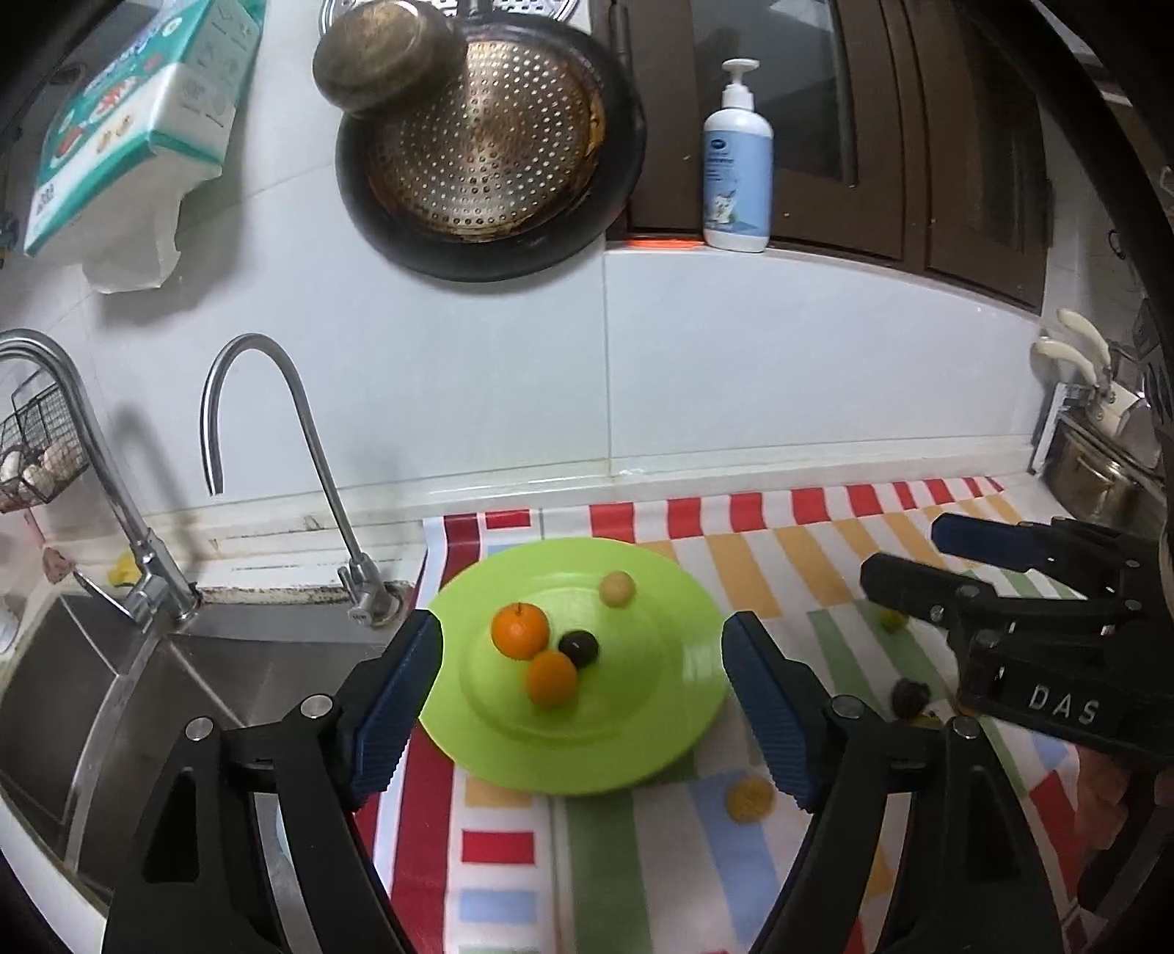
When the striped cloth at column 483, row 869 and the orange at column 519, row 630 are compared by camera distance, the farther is the orange.
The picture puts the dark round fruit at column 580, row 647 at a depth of 11 inches.
